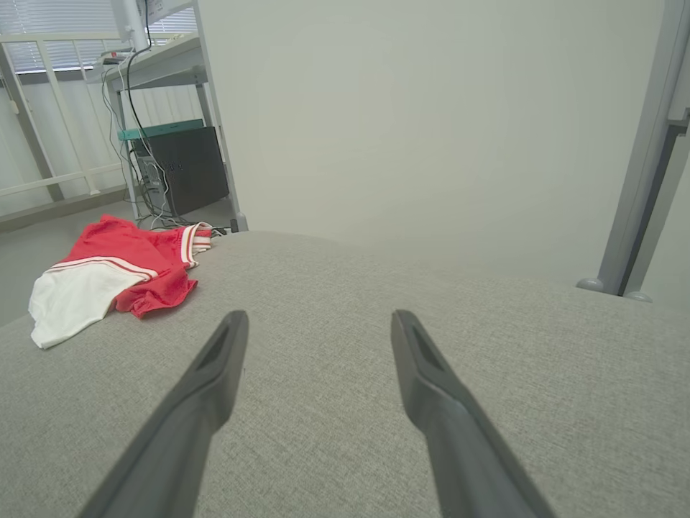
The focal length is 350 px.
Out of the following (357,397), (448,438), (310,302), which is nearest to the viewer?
(448,438)

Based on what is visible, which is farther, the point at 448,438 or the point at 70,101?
the point at 70,101

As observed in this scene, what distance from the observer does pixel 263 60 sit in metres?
0.857

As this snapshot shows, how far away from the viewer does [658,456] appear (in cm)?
17.7

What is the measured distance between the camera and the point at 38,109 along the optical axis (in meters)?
2.033

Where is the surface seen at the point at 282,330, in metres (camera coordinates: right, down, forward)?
(-0.053, 0.062, 0.297)

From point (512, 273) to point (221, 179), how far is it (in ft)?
6.308

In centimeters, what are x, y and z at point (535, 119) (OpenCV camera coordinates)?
(29.9, -21.7, 59.7)

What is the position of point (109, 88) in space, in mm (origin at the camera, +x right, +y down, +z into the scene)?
(-1111, -807, 1625)

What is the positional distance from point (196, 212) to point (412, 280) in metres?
1.869

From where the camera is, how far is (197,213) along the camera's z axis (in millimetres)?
1955

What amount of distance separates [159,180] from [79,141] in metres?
0.951

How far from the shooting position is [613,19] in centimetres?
50.4

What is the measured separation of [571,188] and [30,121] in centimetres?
277.6

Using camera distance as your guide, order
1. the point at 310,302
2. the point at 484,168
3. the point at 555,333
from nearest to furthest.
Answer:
the point at 555,333, the point at 310,302, the point at 484,168

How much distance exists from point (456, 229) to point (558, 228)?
173 mm

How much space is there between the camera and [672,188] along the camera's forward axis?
0.519 metres

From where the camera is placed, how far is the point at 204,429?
0.069 meters

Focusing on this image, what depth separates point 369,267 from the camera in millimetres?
419

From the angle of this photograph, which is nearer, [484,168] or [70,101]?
[484,168]

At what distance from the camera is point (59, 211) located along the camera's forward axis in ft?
7.277

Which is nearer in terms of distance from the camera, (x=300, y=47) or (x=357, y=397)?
(x=357, y=397)

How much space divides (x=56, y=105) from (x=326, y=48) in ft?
7.440
